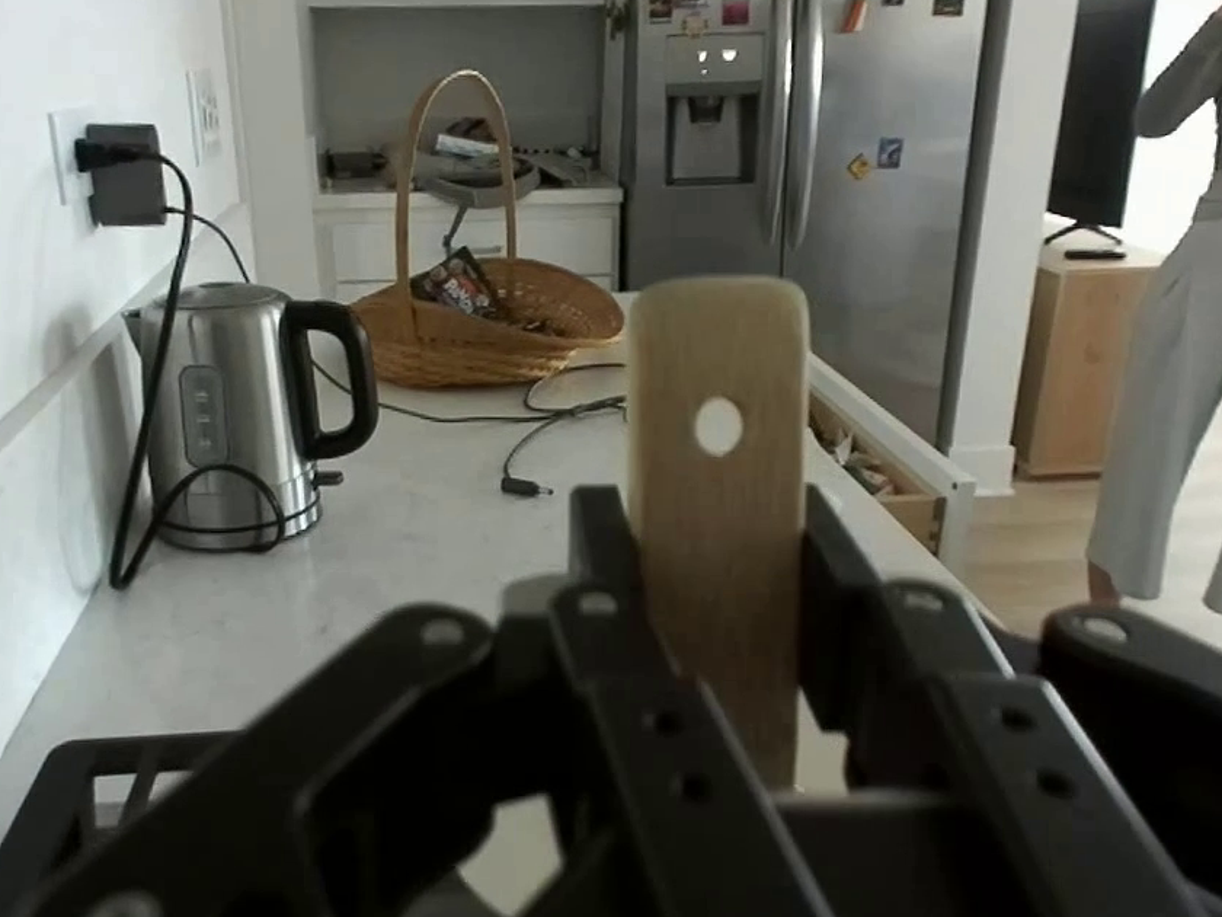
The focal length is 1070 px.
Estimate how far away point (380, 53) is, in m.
3.029
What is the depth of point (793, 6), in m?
2.580
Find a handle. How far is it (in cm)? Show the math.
Pixel: (312, 316)
Opposite edges: (321, 301), (343, 454)
Apparent span = sqrt((343 - 321)^2 + (454 - 301)^2) = 155 px
Physical span ≈ 12.2 cm
Depth = focal length * physical span / apparent span = 1070 * 12.2 / 155 = 84.2 cm
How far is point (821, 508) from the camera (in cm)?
15.6
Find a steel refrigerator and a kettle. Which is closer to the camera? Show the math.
Steel refrigerator: pixel (797, 98), depth ≈ 265.4 cm
Kettle: pixel (240, 440), depth ≈ 80.5 cm
Depths: 80.5 < 265.4
Closer to the camera: kettle
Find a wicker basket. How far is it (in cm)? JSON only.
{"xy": [441, 350], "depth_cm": 116.1}
